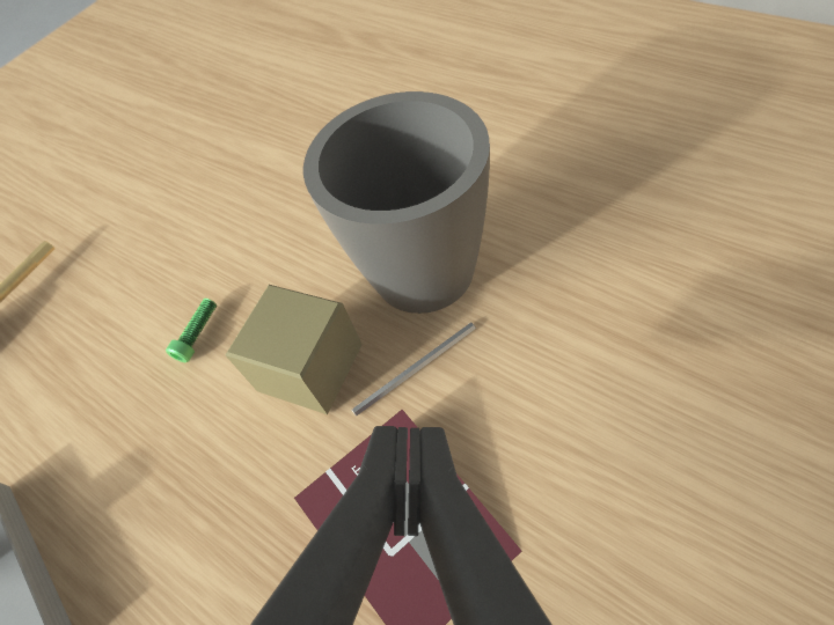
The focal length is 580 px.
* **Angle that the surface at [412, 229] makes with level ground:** 87°
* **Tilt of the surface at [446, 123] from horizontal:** 87°
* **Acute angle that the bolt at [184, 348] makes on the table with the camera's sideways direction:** 70°
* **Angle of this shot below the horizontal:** 56°
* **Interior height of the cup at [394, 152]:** 0.05 m
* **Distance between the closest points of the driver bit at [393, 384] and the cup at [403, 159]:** 0.01 m
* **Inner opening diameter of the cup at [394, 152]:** 0.05 m
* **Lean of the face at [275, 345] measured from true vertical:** 90°
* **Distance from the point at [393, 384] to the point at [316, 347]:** 0.03 m
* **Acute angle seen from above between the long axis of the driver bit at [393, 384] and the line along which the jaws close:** 37°
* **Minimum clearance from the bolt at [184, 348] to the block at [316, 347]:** 0.03 m
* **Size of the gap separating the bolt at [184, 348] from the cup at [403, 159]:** 0.06 m
